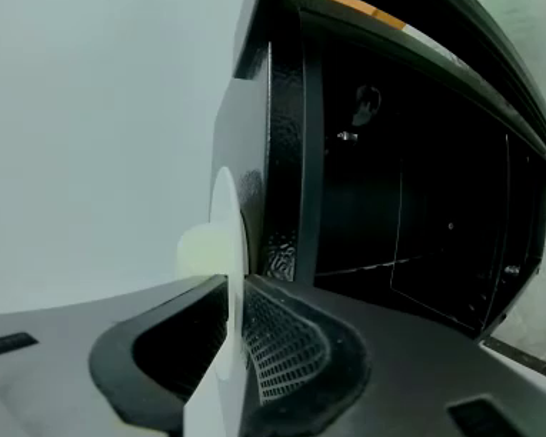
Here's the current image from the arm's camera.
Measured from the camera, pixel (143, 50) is 0.342 m away.
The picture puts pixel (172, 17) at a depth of 0.345 m.
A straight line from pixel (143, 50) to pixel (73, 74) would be 0.186 m long.
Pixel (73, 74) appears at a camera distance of 0.293 m.
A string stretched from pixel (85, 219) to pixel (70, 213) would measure 0.039 m.
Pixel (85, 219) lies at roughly 0.371 m from the camera.
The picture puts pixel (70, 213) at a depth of 0.357 m.
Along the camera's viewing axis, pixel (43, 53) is 0.242 m out.
